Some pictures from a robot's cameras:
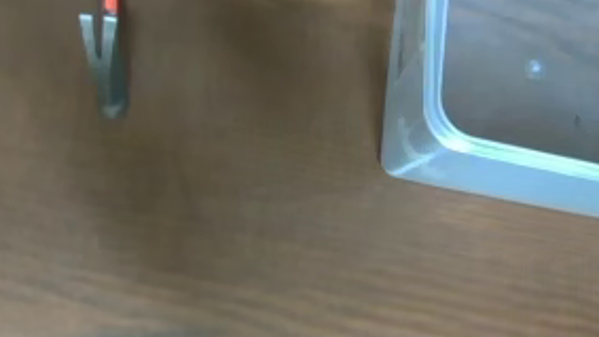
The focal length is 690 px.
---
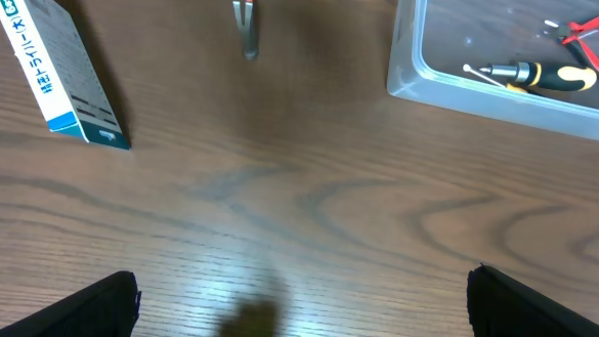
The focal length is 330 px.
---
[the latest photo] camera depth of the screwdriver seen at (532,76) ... 347mm.
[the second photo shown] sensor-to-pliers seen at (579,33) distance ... 370mm.
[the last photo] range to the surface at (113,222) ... 312mm.
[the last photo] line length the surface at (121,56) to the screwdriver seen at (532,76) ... 423mm.
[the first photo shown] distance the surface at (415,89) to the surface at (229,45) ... 114mm.
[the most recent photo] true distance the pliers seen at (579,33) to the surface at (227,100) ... 403mm.
